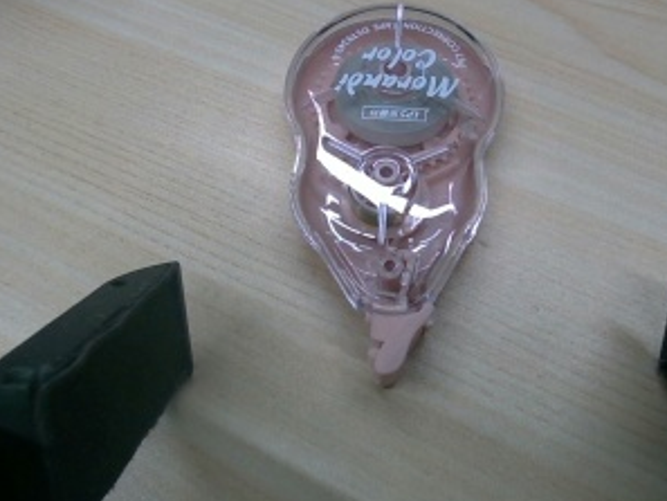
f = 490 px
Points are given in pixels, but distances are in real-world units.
Distance (the spot at <434, 43>, the spot at <549, 147>): 3.8 centimetres
the spot at <466, 365> z-depth: 9.7 centimetres
3D dist the spot at <466, 365> to the spot at <79, 138>: 11.1 centimetres
the spot at <549, 147> range from camera: 11.9 centimetres
farther target (the spot at <600, 239>, the spot at <79, 138>): the spot at <79, 138>
distance from camera to the spot at <602, 111>: 12.2 centimetres
